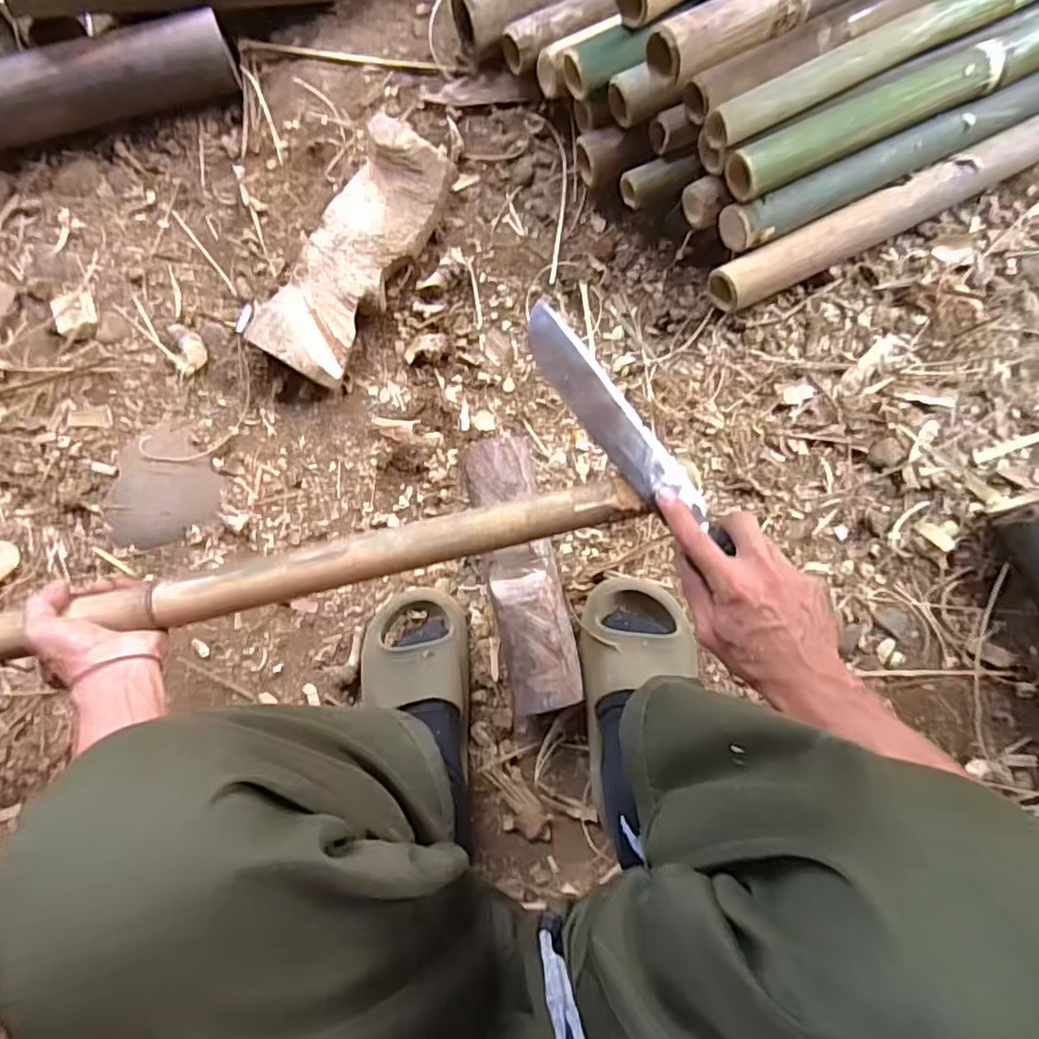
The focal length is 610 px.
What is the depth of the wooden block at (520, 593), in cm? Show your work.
Endpoints: (494, 436), (552, 714)
Real span ~ 28.8 cm
Apparent span = sqrt((552 - 494)**2 + (714 - 436)**2) = 284 px
Depth = focal length * real span / apparent span = 610 * 28.8 / 284 = 61.9 cm
